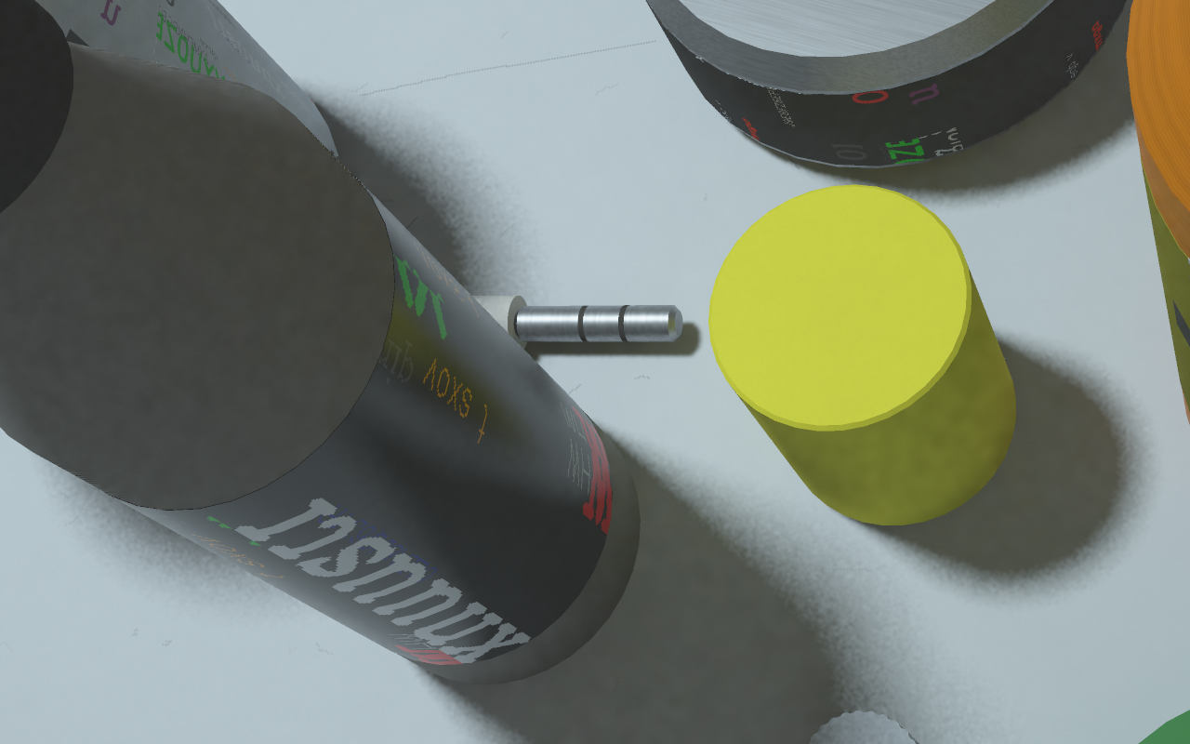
depth at the cylinder near [866, 352]:
10.7 in.
the spot at pixel [4, 444] depth:
14.8 in.
line length the cylinder near [866, 352] to the spot at pixel [712, 38]:
2.8 in.
point-to-point distance the spot at pixel [728, 562]–the spot at pixel [330, 421]:
4.1 in.
the spot at pixel [963, 274] camera depth:
10.6 in.
closer: the spot at pixel [593, 445] or the spot at pixel [330, 421]:
The spot at pixel [330, 421].
distance from camera to the spot at pixel [728, 562]:
12.5 in.
